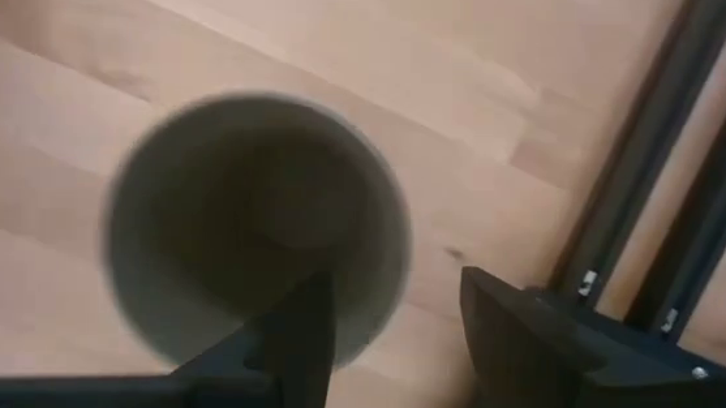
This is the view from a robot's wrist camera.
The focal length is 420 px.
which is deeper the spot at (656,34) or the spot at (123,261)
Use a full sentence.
Comparing how far the spot at (656,34) and the spot at (123,261) are from the camera, the farther is the spot at (656,34).
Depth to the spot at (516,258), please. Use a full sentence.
The spot at (516,258) sits 9.8 inches from the camera.
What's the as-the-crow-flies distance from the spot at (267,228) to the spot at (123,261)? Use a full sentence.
Taking depth into account, the spot at (267,228) and the spot at (123,261) are 4.7 inches apart.
